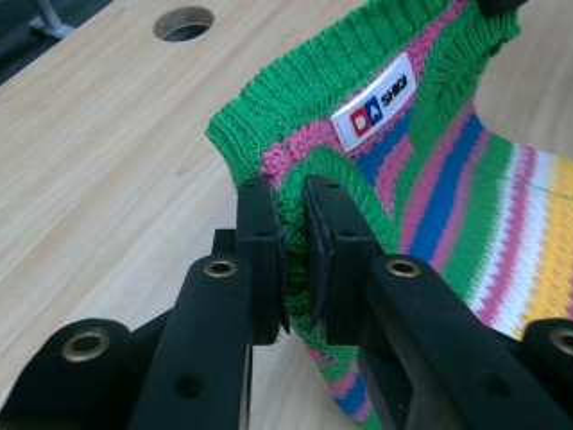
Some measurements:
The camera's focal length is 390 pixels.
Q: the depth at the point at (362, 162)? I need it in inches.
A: 5 in.
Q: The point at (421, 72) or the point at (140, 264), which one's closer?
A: I'd say the point at (421, 72).
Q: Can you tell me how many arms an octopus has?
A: An octopus has eight arms.
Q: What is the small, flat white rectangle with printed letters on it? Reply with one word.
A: Label
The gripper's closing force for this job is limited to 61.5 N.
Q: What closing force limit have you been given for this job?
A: My gripper's closing force is limited to 61.5 N.
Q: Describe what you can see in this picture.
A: Black gripper fingers are holding a colorful striped knitted item above a light wood-grain surface.
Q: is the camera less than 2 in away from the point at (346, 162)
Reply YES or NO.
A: NO
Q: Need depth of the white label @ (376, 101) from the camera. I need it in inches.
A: Around 5 in.
